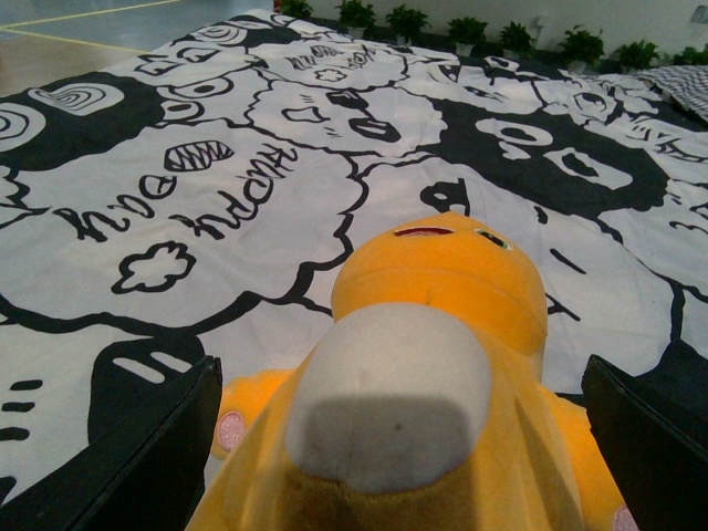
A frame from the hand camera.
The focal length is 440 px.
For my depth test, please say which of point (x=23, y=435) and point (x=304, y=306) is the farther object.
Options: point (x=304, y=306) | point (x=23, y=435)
point (x=304, y=306)
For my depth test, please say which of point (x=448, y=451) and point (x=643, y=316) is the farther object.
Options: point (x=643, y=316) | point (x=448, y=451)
point (x=643, y=316)
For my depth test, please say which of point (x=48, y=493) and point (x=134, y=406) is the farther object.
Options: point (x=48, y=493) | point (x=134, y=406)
point (x=134, y=406)
